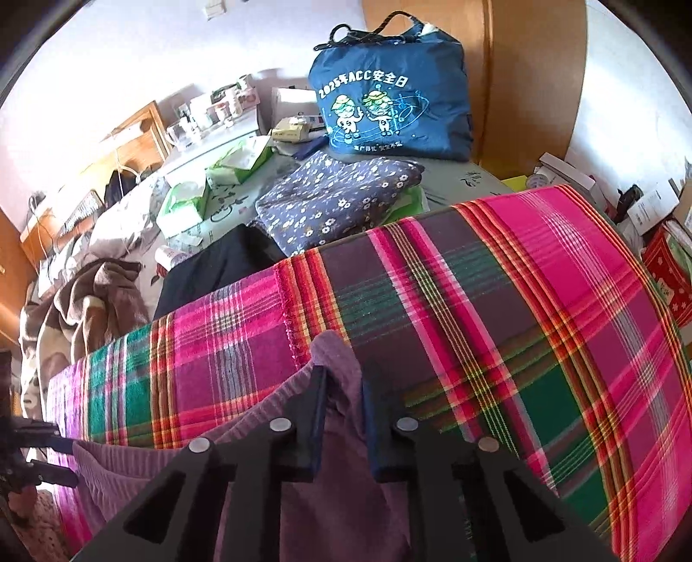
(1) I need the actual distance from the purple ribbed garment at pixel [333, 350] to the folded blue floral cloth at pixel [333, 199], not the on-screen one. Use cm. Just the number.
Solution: 19.6
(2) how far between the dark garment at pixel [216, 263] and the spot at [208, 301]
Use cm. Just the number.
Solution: 16.5
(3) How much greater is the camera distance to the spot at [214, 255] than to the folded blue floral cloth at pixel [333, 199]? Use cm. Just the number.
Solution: 6.6
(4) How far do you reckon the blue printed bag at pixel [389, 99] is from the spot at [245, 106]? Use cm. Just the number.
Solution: 83.7
